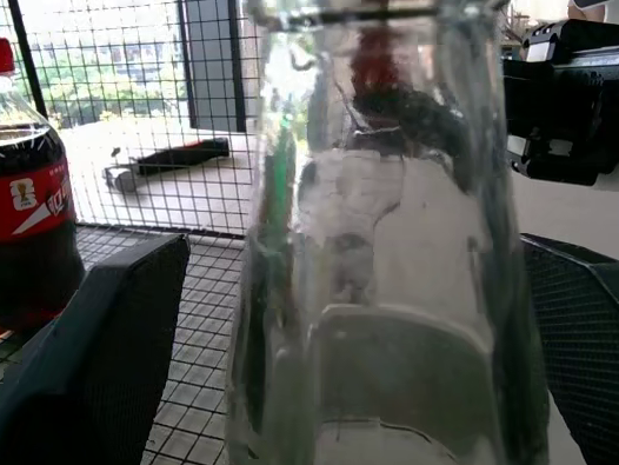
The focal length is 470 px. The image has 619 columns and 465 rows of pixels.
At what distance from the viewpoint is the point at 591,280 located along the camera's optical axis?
7.3 cm

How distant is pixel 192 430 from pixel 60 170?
0.149 m

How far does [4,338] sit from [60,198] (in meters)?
0.088

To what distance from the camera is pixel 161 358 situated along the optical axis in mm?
82

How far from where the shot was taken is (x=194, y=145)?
55.9 centimetres

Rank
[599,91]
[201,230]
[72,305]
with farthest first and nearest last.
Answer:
[201,230]
[599,91]
[72,305]

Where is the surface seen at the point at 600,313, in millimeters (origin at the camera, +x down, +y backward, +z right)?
(12, -70, 44)

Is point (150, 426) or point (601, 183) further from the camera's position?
point (601, 183)

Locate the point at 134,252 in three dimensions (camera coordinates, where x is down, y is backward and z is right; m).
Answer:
(0.003, -0.083, -0.031)

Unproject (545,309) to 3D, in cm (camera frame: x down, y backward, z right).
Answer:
(1.3, -8.3, 4.2)

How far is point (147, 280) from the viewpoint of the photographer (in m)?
0.077

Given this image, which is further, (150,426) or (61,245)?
(61,245)

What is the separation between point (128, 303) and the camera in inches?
2.70

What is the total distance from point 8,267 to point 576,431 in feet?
0.831

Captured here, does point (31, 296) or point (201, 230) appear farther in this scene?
point (201, 230)

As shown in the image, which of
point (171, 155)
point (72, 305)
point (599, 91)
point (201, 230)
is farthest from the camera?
point (171, 155)

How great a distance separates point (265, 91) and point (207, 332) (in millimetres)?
197

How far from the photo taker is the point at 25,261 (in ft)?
0.779

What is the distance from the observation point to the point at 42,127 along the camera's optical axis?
0.234m

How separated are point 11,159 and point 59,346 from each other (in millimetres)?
200

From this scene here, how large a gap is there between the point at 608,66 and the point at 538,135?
3.0cm

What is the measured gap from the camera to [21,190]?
0.223 metres

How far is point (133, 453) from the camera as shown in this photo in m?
0.068
